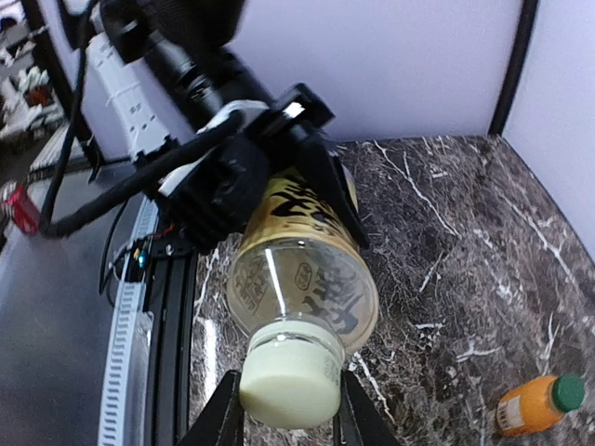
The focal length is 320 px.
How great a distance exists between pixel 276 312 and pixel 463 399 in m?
0.35

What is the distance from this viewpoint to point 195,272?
461mm

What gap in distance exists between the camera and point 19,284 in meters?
0.45

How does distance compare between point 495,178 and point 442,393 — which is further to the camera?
point 495,178

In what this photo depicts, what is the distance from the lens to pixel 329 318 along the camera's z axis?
0.370 ft

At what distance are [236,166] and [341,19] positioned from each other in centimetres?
54.4

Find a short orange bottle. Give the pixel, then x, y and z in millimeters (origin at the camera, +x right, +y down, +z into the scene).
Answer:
(530,409), at (253, 194, 227)

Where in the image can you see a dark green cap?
(567, 393)

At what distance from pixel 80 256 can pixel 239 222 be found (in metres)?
0.53

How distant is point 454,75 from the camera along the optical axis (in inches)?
23.48

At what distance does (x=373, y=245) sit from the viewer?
0.47 metres

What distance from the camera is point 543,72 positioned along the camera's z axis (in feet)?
1.60

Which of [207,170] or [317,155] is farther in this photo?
[317,155]

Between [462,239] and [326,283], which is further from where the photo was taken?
[462,239]

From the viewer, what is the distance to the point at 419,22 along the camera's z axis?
19.95 inches

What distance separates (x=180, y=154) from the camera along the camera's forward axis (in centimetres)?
10.0

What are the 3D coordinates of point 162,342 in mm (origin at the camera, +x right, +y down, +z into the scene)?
(-174, 163, 394)

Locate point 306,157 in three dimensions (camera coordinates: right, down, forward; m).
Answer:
(0.009, -0.035, 0.164)

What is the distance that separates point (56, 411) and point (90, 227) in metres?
0.35
